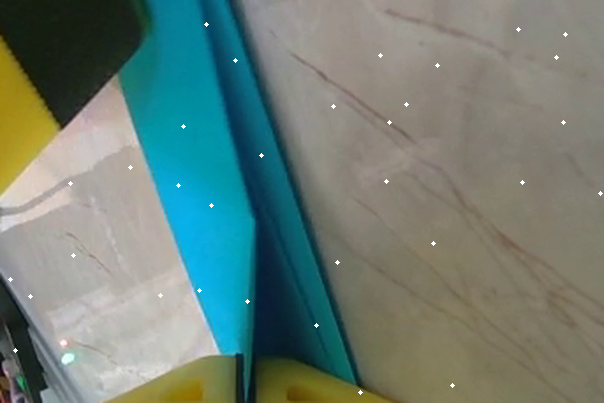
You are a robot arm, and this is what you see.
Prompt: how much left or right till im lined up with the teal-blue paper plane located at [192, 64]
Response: 0.7 centimetres left

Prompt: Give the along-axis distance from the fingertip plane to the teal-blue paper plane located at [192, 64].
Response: 1.2 centimetres

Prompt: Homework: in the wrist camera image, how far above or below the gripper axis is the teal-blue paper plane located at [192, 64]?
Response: 4.3 centimetres up

